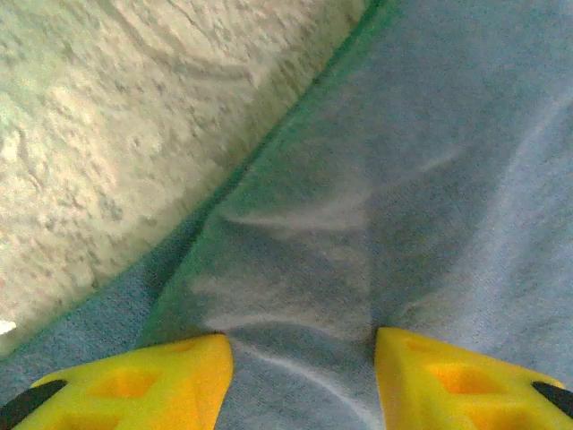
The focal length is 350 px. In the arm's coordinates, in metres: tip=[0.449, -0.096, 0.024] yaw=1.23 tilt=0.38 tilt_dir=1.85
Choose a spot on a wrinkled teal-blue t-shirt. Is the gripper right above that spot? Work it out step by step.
Wrinkled teal-blue t-shirt: at (430, 179)
Spot straight below the gripper: (295, 347)
Gap right in the picture: about 0.039 m
Gap up in the picture: about 0.042 m
Picture right, in the arm's axes = (cos(yaw), sin(yaw)) = (cos(1.23), sin(1.23)) = (0.334, 0.942)
Picture up, in the arm's axes = (-sin(yaw), cos(yaw)) = (-0.942, 0.334)
Move = gap right * picture right + gap up * picture up = 0.039 * (0.334, 0.942) + 0.042 * (-0.942, 0.334) = (-0.027, 0.051) m
Target = tip + move = (0.449, -0.096) + (-0.027, 0.051) = (0.422, -0.045) m
Distance to move = sqrt((-0.027)^2 + 0.051^2) = 0.058 m
Lined up (within 0.02 m)? 0.058 >= 0.02, so no
